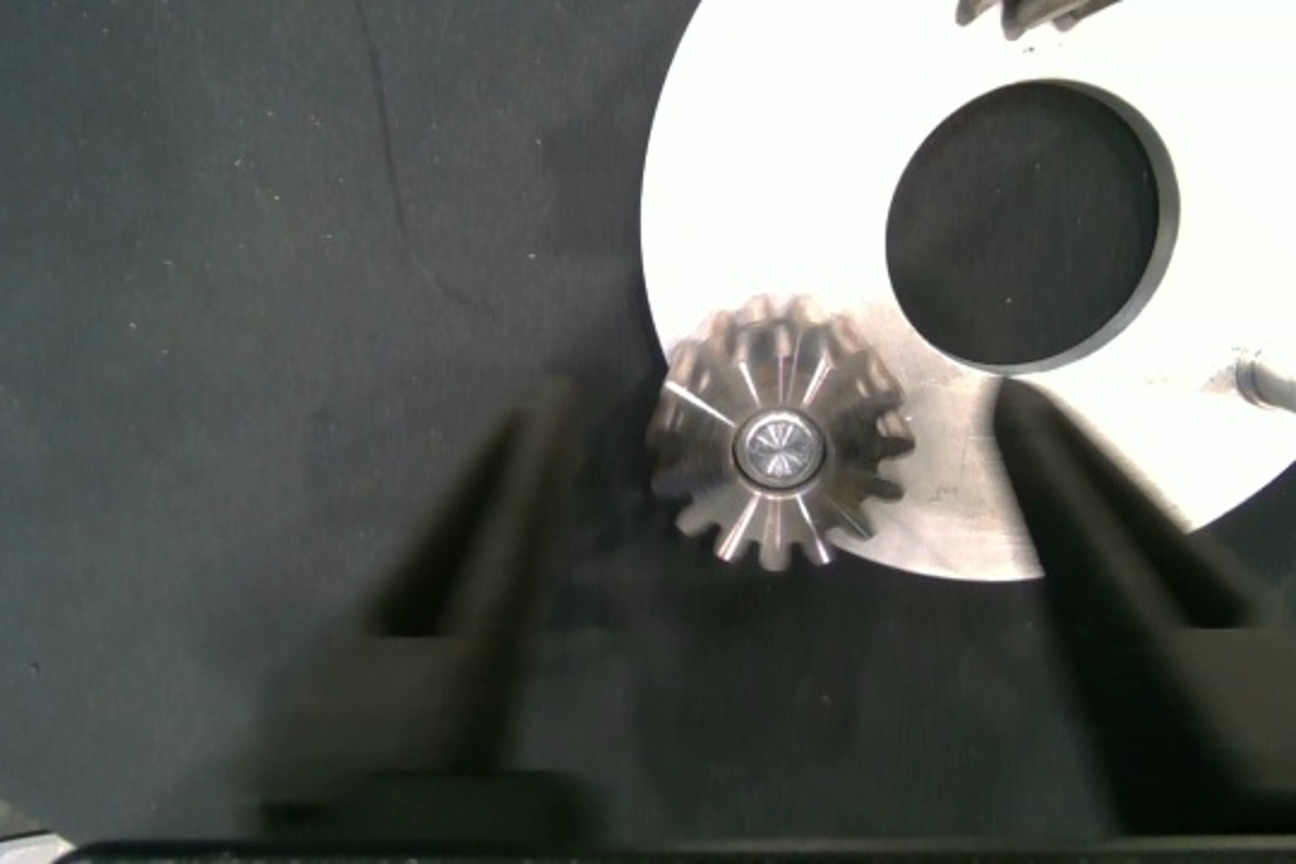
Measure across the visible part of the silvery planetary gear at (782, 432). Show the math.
Actual size ~ 3.7 cm
Opposite edges: (680, 498), (884, 367)
Apparent size = sqrt((884 - 680)**2 + (498 - 367)**2) = 242 px
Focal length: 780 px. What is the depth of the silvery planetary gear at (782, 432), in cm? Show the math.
Depth = focal length * actual size / apparent size = 780 * 3.7 / 242 = 11.9 cm
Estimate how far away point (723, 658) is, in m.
0.177
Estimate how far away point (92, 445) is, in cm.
16.9
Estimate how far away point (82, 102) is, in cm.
14.6
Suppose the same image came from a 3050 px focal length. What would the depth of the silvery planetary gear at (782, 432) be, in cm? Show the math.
Depth = focal length * actual size / apparent size = 3050 * 3.7 / 242 = 46.6 cm
